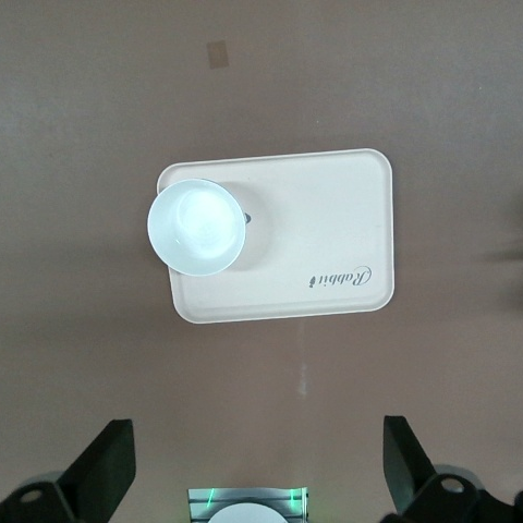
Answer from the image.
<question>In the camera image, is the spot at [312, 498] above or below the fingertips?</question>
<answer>Below.</answer>
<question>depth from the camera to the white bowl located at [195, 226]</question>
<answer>Roughly 55.3 cm.</answer>
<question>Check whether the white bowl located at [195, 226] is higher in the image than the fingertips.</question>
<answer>Yes.</answer>
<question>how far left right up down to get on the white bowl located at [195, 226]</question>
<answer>Left 11.1 cm / up 8.0 cm.</answer>
